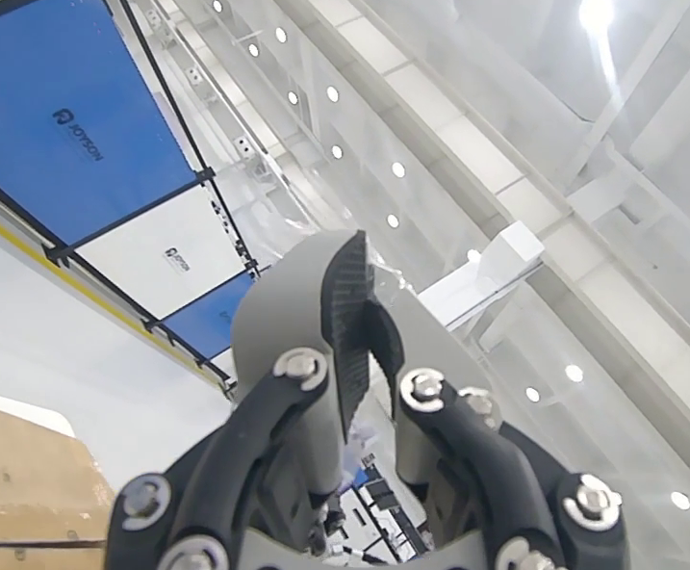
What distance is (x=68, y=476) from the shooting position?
1.234 ft

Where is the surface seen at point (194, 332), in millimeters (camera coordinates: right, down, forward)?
(-1478, 470, 4611)

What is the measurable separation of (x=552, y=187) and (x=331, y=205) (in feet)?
12.51

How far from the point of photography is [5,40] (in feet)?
6.18

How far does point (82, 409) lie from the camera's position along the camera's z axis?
222.5 cm

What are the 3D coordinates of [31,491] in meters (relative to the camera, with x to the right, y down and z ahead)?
(-0.217, 0.143, 0.321)

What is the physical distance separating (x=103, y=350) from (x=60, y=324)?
39.9 cm

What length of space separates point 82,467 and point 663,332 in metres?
4.51

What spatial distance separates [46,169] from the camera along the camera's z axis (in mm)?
2454

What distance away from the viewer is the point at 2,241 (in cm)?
235.0

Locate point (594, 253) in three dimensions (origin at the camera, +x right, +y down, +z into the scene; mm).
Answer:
(2238, -279, 4010)

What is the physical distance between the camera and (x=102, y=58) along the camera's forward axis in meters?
2.15

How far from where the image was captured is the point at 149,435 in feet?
9.14

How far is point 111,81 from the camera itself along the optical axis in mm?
2257

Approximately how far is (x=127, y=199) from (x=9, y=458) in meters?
2.89

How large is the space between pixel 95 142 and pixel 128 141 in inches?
6.67

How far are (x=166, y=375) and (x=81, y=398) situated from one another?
1.50 m

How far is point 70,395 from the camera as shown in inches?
86.44
